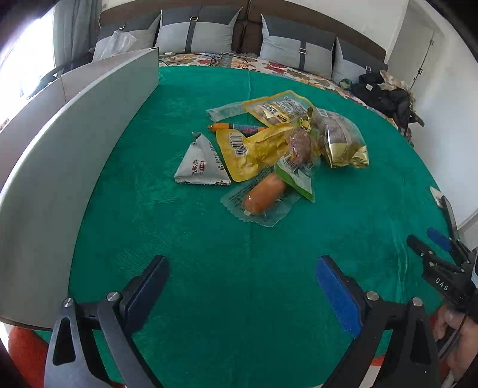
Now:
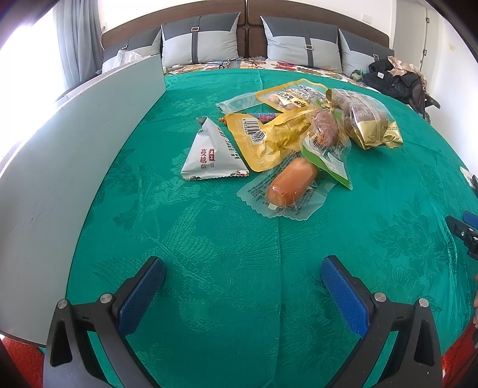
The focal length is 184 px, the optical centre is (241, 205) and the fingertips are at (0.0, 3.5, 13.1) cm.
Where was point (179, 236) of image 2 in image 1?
[172, 232]
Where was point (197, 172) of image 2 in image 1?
[187, 178]
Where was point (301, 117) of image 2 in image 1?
[280, 134]
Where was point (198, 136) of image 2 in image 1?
[192, 147]
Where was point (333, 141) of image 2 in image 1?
[304, 160]
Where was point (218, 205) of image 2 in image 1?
[204, 208]
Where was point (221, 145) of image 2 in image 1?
[210, 158]
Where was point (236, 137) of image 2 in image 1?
[223, 150]
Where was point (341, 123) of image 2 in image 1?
[316, 141]
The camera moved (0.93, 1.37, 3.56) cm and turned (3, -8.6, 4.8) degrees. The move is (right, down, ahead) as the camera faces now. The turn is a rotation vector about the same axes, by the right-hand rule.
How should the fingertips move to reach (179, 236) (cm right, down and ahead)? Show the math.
Match in image 1: (172, 232)
Lens distortion: small
Corrected for the turn = (172, 232) rotated by (-3, 8.6, -4.8) degrees = (204, 245)
Shift in x = 204 - 179 = 25 px
Pixels from centre = 204 - 241 = -37 px
Depth = (focal length · move right - pixels from centre · move ahead) / shift = (184 · 0.93 - (-37) · 3.56) / 25 = (171.12 - (-131.72)) / 25 = 302.84 / 25 = 12.1 cm
Right of the camera ≈ -4.3 cm
Down from the camera ≈ 2.2 cm
Offset = (right, down, depth) - fingertips = (-4.3, 2.2, 12.1) - (0.0, 3.5, 13.1) = (-4.3, -1.3, -1.0) cm
Between the fingers? maybe
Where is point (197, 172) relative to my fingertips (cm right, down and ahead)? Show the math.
Match in image 1: (187, 178)
Lens distortion: small
Corrected for the turn = (187, 178) rotated by (-3, 8.6, -4.8) degrees = (215, 192)
Shift in y = 192 - 172 = 20 px
Pixels from centre = 192 - 205 = -13 px
Depth = (focal length · move down - pixels from centre · move ahead) / shift = (184 · 1.37 - (-13) · 3.56) / 20 = (252.08 - (-46.28)) / 20 = 298.36 / 20 = 14.9 cm
Right of the camera = (x - centre x) · depth / focal length = (197 - 241) · 14.9 / 184 = -3.6 cm
Down from the camera = (y - centre y) · depth / focal length = (172 - 205) · 14.9 / 184 = -2.7 cm
Offset = (right, down, depth) - fingertips = (-3.6, -2.7, 14.9) - (0.0, 3.5, 13.1) = (-3.6, -6.2, 1.8) cm
Between the fingers? no
